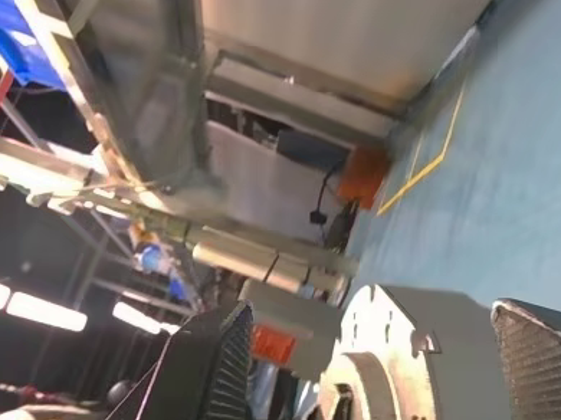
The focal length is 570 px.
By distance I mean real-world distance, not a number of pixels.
The spot at [32, 151] lies at a distance from the spot at [531, 213] of about 80 cm.
From where the picture was taken, the spot at [520, 341] is about 9 cm away.
The camera is separated from the spot at [143, 223] by 101 cm.
The straight-line distance between the spot at [531, 341] and the spot at [176, 242] is 104 cm.
